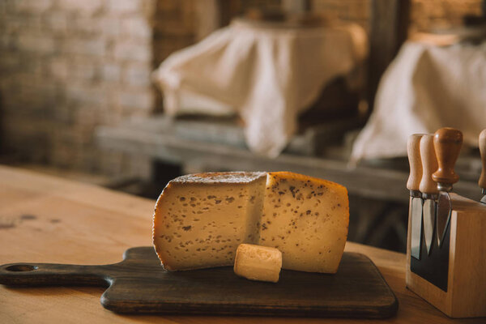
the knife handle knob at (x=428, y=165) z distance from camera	80.9 centimetres.
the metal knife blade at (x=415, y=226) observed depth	83.1 centimetres.
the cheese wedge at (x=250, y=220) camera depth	87.7 centimetres.
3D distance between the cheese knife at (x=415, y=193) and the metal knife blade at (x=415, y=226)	3.3 centimetres.
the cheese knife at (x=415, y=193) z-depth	83.3 centimetres.
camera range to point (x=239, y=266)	85.6 centimetres.
